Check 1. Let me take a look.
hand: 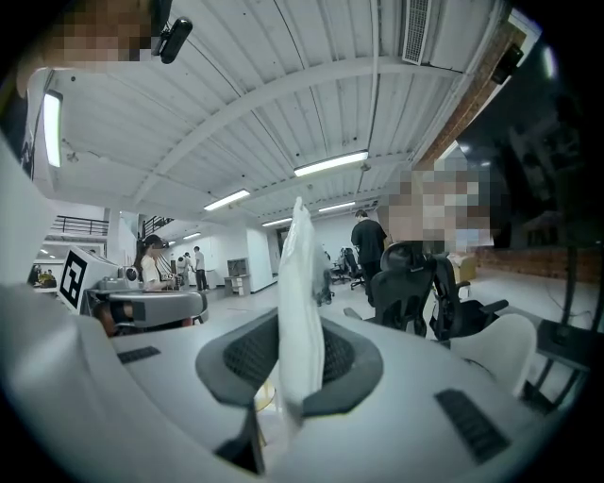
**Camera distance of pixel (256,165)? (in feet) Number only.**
7.8

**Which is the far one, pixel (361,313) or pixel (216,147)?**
pixel (361,313)

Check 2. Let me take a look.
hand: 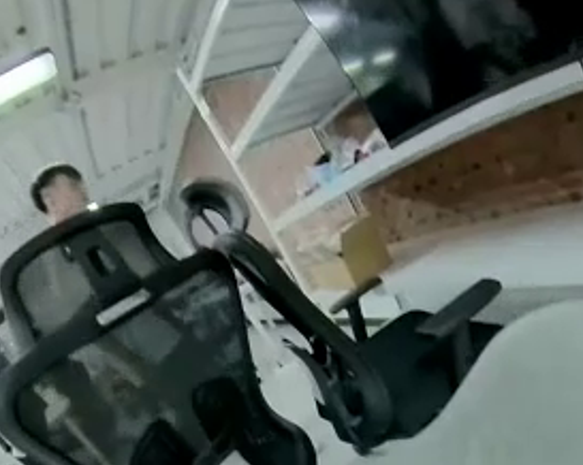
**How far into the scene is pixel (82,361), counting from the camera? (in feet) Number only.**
1.4

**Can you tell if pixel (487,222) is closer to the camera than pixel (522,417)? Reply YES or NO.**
NO

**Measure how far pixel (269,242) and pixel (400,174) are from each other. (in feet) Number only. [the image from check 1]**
14.8

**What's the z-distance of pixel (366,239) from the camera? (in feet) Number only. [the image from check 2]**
4.4

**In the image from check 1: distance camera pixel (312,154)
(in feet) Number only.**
7.5

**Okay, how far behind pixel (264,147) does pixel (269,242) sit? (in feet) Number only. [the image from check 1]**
10.5

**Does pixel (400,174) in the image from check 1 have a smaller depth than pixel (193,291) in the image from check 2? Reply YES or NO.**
NO

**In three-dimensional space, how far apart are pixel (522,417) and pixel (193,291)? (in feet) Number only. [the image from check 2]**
1.9

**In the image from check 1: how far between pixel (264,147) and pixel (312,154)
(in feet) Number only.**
2.8

